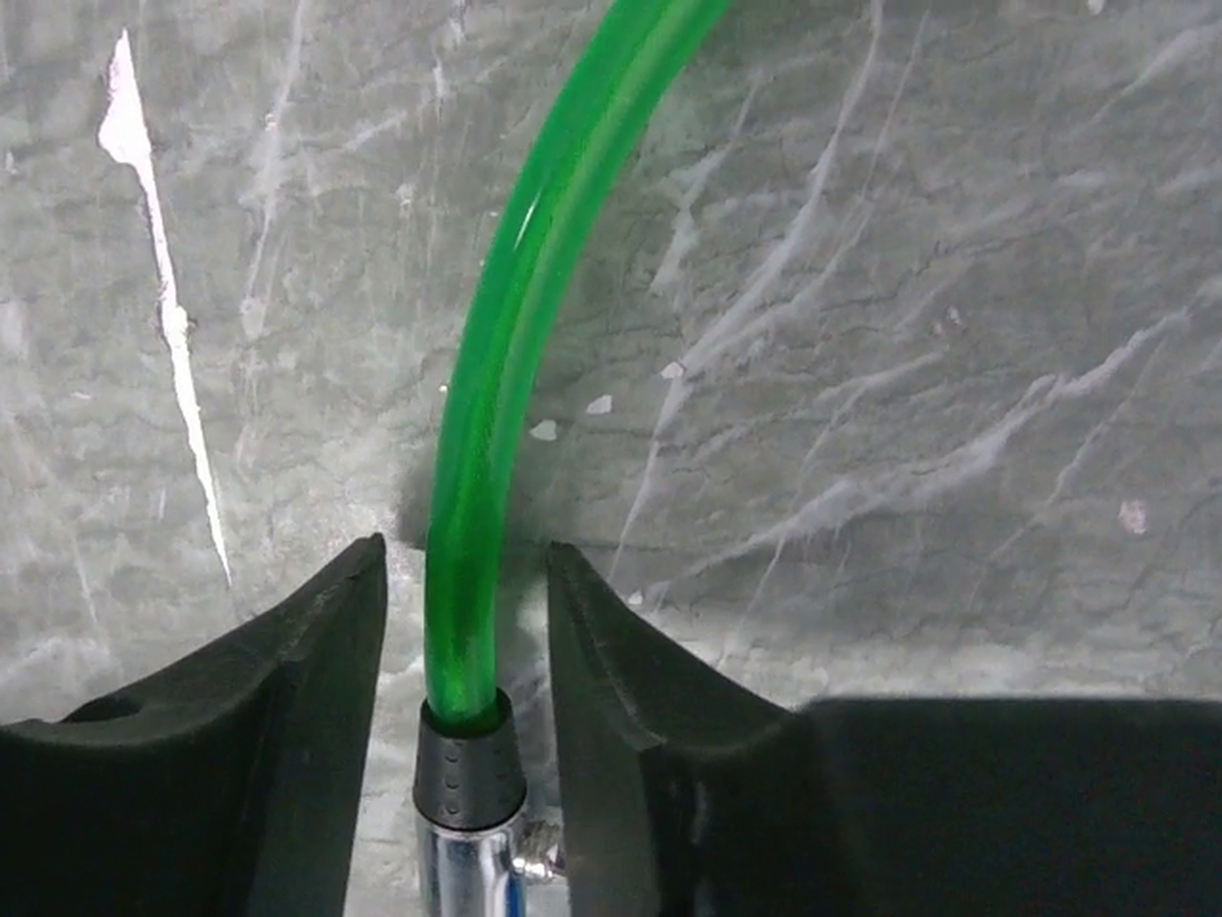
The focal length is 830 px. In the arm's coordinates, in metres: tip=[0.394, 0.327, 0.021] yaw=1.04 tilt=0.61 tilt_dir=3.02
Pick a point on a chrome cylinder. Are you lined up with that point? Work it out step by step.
Chrome cylinder: at (449, 870)
Where the gripper would land if it went straight down: (463, 558)
Offset right in the image ≈ 0.000 m
Offset up in the image ≈ -0.058 m
Image right, in the arm's axes = (cos(yaw), sin(yaw)) = (cos(1.04), sin(1.04)) = (0.506, 0.862)
Image up, in the arm's axes = (-sin(yaw), cos(yaw)) = (-0.862, 0.506)
Move = offset right × image right + offset up × image up = 0.000 × (0.506, 0.862) + (-0.058) × (-0.862, 0.506) = (0.050, -0.029) m
Goal = tip + move = (0.394, 0.327) + (0.050, -0.029) = (0.444, 0.298) m
Distance to move = √(0.050² + (-0.029)²) = 0.058 m
Lined up (within 0.02 m)? 0.058 ≥ 0.02, so no
